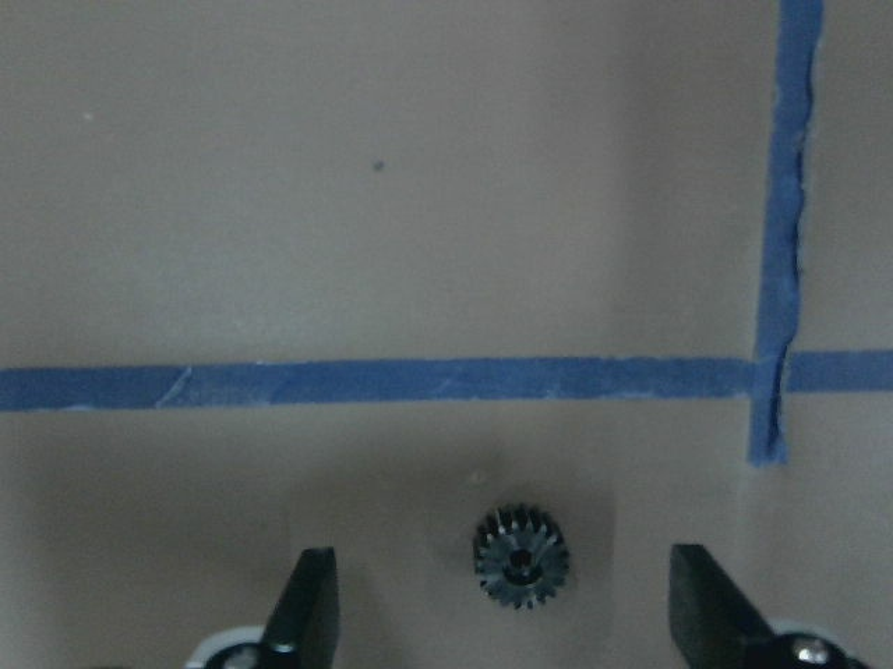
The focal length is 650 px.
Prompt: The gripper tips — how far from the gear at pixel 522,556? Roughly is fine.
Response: 1 cm.

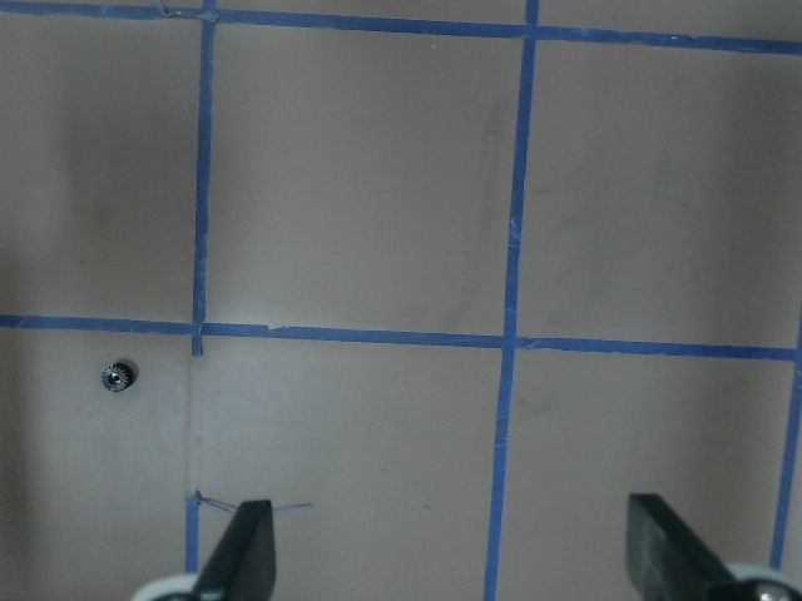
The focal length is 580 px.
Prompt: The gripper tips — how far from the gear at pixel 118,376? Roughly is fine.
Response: 38 cm.

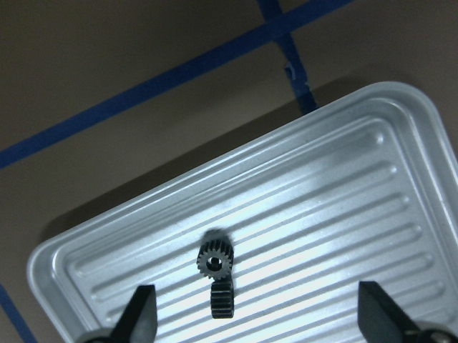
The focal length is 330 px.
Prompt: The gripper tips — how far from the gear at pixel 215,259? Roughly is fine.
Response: 4 cm.

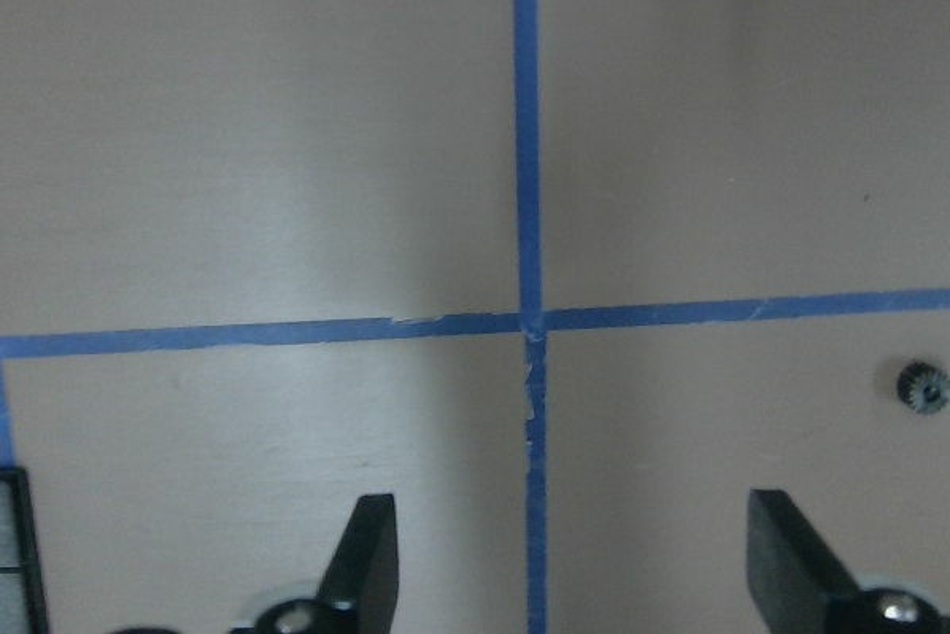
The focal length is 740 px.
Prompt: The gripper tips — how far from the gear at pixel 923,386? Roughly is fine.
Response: 23 cm.

